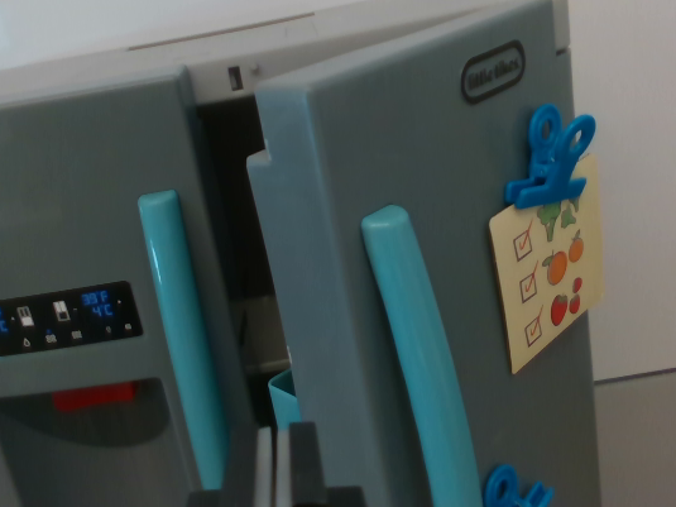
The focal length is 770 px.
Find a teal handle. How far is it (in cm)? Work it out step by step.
Location: (183, 331)
Edge pixels: (167, 345), (206, 336)
Span in pixels = sqrt((206 - 167)^2 + (345 - 336)^2) = 40 px
Real span: about 1.8 cm
Distance = focal length * real span / span in pixels = 770 * 1.8 / 40 = 34.6 cm
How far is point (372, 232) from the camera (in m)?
0.266
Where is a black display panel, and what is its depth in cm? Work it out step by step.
Location: (46, 321)
Edge pixels: (42, 294), (50, 349)
Span in pixels = sqrt((50 - 42)^2 + (349 - 294)^2) = 56 px
Real span: about 2.7 cm
Distance = focal length * real span / span in pixels = 770 * 2.7 / 56 = 37.1 cm
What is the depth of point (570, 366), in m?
0.382
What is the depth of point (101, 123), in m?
0.339
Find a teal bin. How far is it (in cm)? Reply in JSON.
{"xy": [283, 395], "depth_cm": 32.0}
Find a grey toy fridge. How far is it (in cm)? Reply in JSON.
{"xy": [18, 191], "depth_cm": 34.6}
